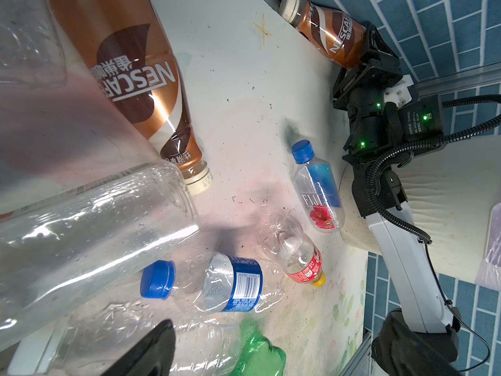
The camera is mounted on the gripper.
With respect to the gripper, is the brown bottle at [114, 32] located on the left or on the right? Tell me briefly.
With respect to the fingers, the brown bottle at [114, 32] is located on the left.
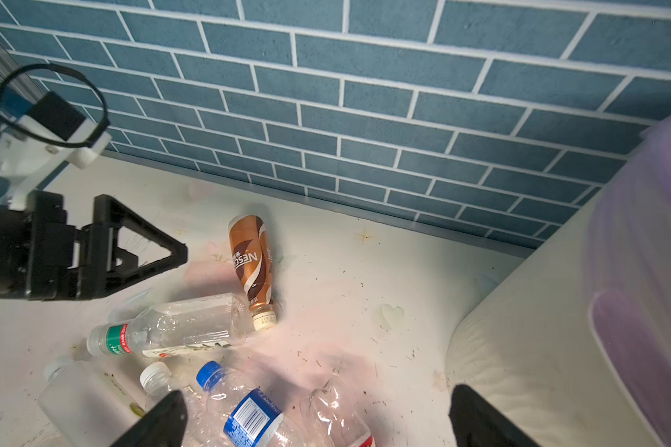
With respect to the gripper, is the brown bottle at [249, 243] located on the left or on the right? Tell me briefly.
With respect to the fingers, the brown bottle at [249, 243] is located on the left.
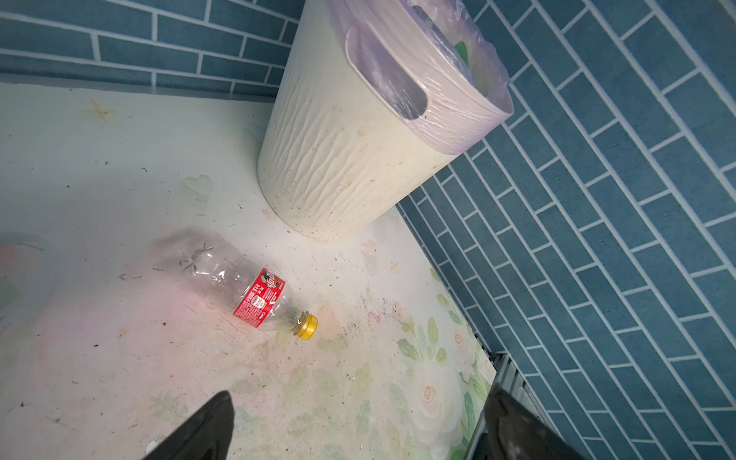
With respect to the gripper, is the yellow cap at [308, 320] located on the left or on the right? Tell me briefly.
With respect to the fingers, the yellow cap at [308, 320] is located on the left.
